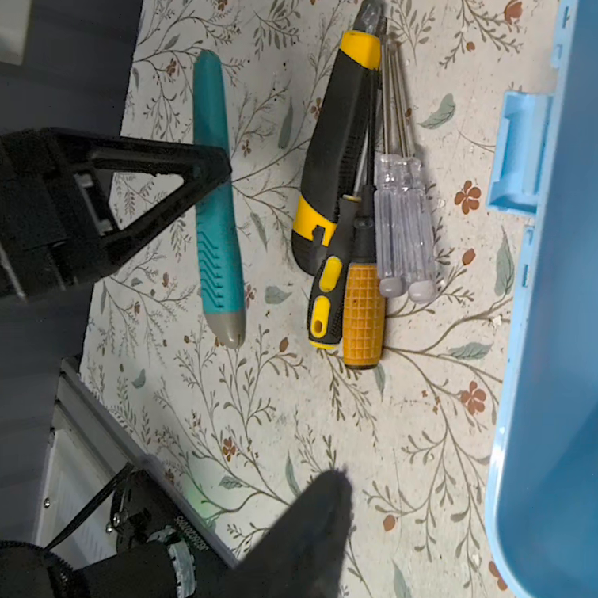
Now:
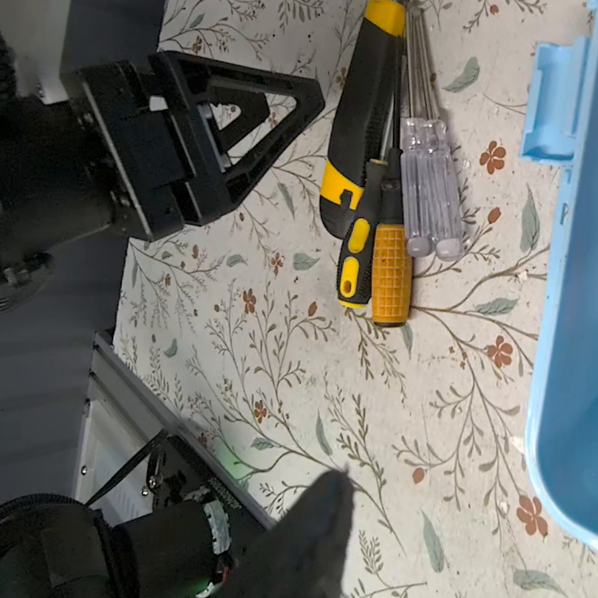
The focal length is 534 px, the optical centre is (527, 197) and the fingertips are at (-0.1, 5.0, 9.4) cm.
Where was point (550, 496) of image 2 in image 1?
[507, 564]
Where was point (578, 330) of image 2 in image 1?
[544, 391]
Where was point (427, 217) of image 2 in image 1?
[400, 256]
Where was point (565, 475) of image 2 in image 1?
[525, 541]
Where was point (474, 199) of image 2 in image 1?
[449, 238]
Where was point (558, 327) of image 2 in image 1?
[522, 392]
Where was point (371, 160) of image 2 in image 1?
[344, 195]
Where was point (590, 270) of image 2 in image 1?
[556, 329]
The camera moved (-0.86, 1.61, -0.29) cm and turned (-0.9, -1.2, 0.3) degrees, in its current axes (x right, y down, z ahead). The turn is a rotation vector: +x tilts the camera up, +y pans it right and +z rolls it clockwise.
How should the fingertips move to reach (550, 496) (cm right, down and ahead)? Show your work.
In image 1: (507, 564)
Lens distortion: small
With the camera's turn undone = (507, 564) rotated by (0.9, 1.2, -0.3) degrees = (520, 552)
Parallax in y = 552 - 496 = 56 px
Pixels from centre = 552 - 197 = 355 px
Depth = (focal length * move down - pixels from centre * move ahead) / parallax = (534 * 1.61 - 355 * (-0.29)) / 56 = (859.74 - (-102.95)) / 56 = 962.69 / 56 = 17.2 cm
Right of the camera: about 0.8 cm
Down from the camera: about 9.0 cm
From the fingertips = (right, down, depth) - fingertips = (0.8, 9.0, 17.2) - (-0.1, 5.0, 9.4) = (0.9, 4.0, 7.8) cm
Between the fingers? no
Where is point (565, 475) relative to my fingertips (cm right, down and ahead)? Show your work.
In image 1: (525, 541)
Lens distortion: small
With the camera's turn undone = (525, 541) rotated by (0.9, 1.2, -0.3) degrees = (538, 529)
Parallax in y = 529 - 475 = 54 px
Pixels from centre = 529 - 197 = 332 px
Depth = (focal length * move down - pixels from centre * move ahead) / parallax = (534 * 1.61 - 332 * (-0.29)) / 54 = (859.74 - (-96.28)) / 54 = 956.02 / 54 = 17.7 cm
Right of the camera: about 1.3 cm
Down from the camera: about 8.7 cm
From the fingertips = (right, down, depth) - fingertips = (1.3, 8.7, 17.7) - (-0.1, 5.0, 9.4) = (1.4, 3.7, 8.3) cm
Between the fingers? no
